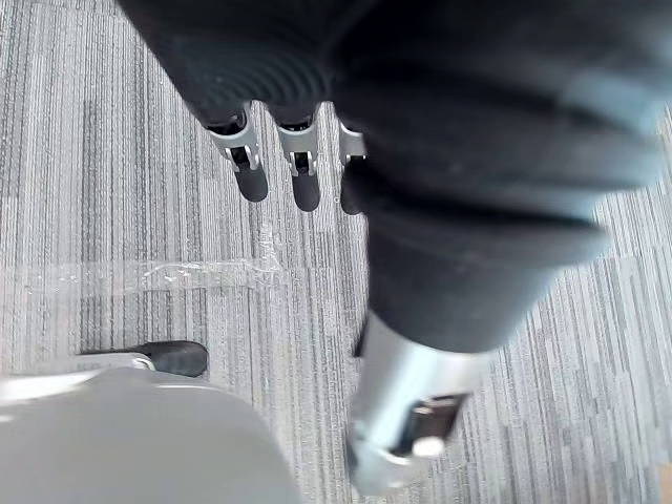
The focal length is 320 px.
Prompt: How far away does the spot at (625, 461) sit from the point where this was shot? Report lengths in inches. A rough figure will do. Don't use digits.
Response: forty inches

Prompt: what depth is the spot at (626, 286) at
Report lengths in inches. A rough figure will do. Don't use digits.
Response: forty-five inches

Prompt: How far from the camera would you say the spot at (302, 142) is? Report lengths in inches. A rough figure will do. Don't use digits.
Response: six inches

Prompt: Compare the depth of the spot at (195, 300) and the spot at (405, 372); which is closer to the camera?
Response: the spot at (405, 372)

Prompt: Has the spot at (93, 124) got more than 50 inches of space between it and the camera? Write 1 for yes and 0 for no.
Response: 0

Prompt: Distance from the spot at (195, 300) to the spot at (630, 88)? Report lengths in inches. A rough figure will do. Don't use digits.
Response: twenty-three inches

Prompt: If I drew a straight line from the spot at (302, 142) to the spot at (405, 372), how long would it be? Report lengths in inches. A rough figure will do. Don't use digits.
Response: five inches

